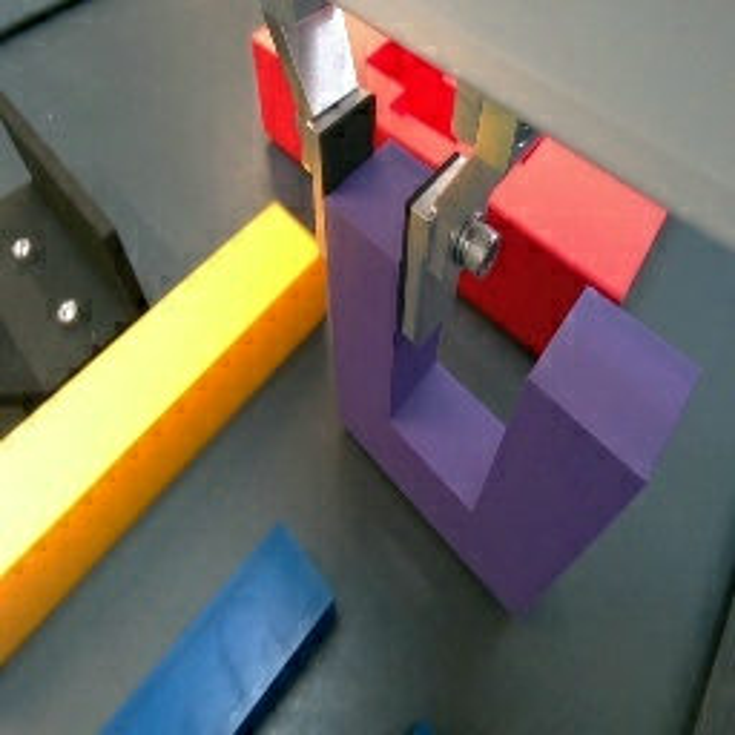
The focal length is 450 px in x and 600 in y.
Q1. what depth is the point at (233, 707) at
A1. 5.6 inches.

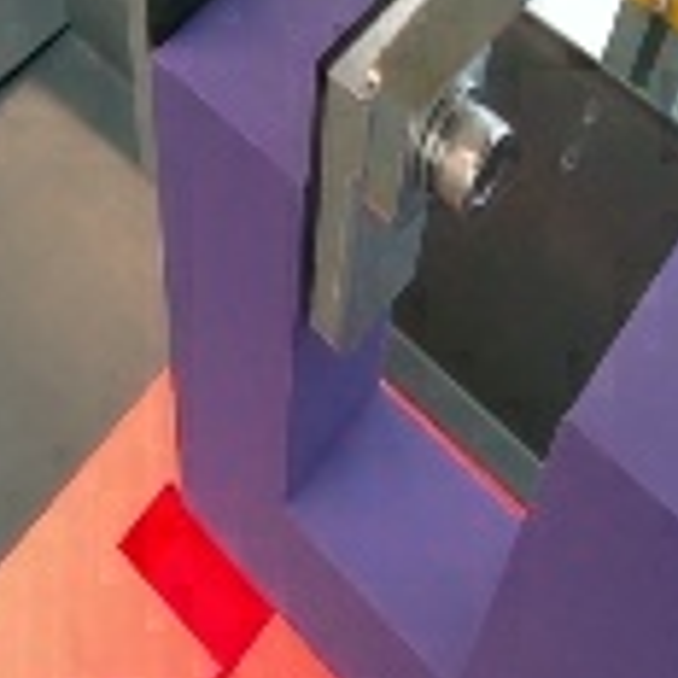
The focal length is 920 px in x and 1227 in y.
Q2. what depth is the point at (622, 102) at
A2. 15.4 inches.

